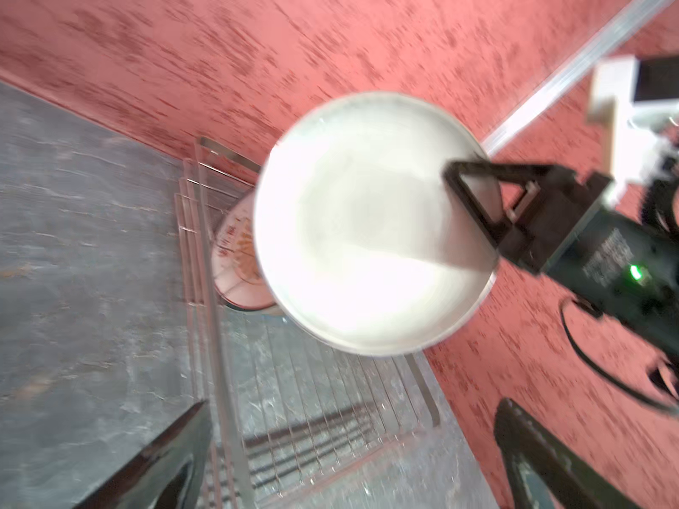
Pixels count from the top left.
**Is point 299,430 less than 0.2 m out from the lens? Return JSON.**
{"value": false}

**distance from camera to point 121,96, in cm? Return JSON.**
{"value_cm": 43.4}

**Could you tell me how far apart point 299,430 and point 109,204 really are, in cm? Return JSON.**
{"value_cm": 35.3}

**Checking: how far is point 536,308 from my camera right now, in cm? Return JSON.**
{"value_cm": 67.3}

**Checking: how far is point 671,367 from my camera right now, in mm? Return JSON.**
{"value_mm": 154}

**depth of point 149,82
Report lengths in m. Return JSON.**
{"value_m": 0.430}

